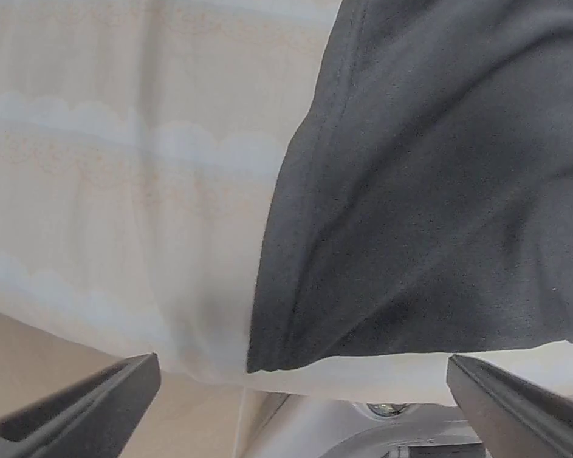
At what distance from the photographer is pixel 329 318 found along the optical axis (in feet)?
0.378

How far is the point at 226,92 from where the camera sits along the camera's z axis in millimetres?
122

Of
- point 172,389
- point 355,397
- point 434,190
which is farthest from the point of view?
point 172,389

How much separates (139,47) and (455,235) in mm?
158

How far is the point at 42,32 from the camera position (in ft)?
0.408

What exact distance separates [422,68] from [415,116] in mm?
24

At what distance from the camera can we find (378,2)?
117 mm

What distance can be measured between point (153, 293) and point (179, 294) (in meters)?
0.011

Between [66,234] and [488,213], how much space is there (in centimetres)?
17.8

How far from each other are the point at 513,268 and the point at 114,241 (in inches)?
6.54

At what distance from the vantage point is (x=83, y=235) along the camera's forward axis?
12.1cm

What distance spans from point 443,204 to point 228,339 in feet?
0.326

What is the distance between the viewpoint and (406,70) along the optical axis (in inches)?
4.53

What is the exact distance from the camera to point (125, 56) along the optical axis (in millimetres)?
123

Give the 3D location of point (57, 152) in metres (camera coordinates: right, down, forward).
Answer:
(-0.104, -0.033, 0.122)

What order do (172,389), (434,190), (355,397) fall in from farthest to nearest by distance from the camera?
(172,389), (355,397), (434,190)

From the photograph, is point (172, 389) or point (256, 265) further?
point (172, 389)

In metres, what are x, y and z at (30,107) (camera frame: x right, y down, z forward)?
(-0.126, -0.057, 0.123)

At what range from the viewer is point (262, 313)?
116 millimetres

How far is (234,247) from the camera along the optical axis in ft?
0.393

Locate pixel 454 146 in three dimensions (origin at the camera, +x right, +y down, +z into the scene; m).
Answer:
(0.067, -0.033, 0.114)

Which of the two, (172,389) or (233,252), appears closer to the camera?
(233,252)
